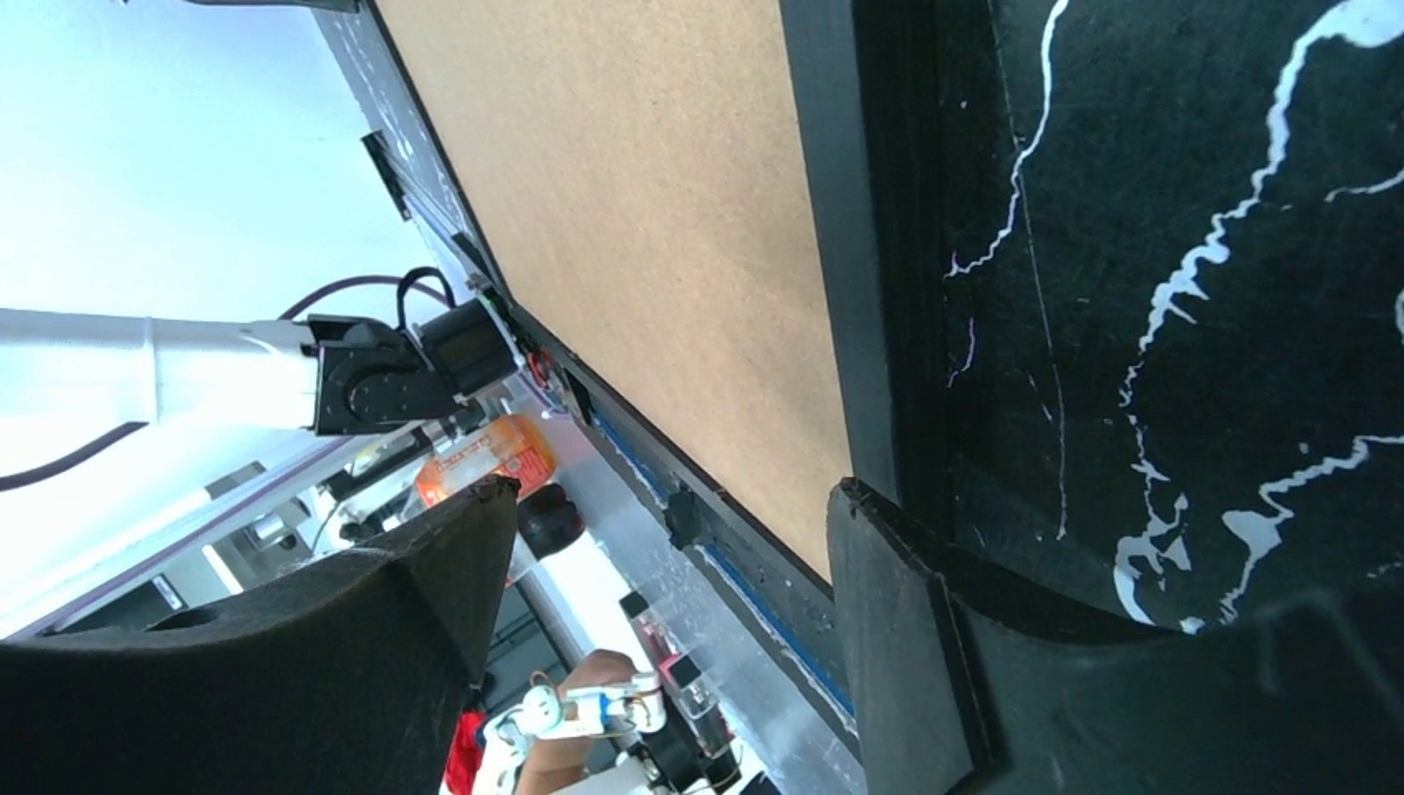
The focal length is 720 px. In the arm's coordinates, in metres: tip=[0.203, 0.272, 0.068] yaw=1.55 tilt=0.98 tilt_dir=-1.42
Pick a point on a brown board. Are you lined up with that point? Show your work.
Brown board: at (611, 103)
Where the gripper would land, going straight down: (827, 388)
Gap right in the picture ≈ -0.088 m
Gap up in the picture ≈ 0.023 m
Picture right, in the arm's axes = (cos(yaw), sin(yaw)) = (cos(1.55), sin(1.55)) = (0.021, 1.000)
Picture up, in the arm's axes = (-sin(yaw), cos(yaw)) = (-1.000, 0.021)
Move = gap right × picture right + gap up × picture up = -0.088 × (0.021, 1.000) + 0.023 × (-1.000, 0.021) = (-0.025, -0.088) m
Target = tip + move = (0.203, 0.272) + (-0.025, -0.088) = (0.178, 0.184) m
Length of the move = √((-0.025)² + (-0.088)²) = 0.091 m
Lined up (within 0.02 m)? 0.091 ≥ 0.02, so no
